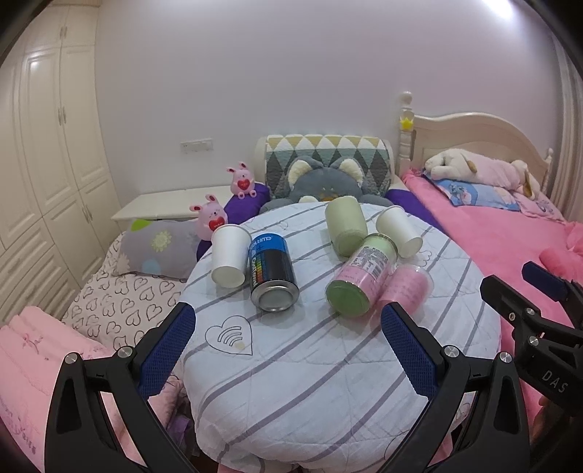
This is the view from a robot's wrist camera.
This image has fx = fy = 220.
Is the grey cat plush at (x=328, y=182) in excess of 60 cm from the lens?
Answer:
Yes
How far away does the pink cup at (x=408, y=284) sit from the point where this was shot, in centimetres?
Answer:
25.5 cm
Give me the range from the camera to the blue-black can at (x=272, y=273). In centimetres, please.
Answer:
28.6 cm
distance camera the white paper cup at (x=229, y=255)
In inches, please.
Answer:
13.0 in
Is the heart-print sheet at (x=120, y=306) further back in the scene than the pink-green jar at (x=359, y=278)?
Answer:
Yes
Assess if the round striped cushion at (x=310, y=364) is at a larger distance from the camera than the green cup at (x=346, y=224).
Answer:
No
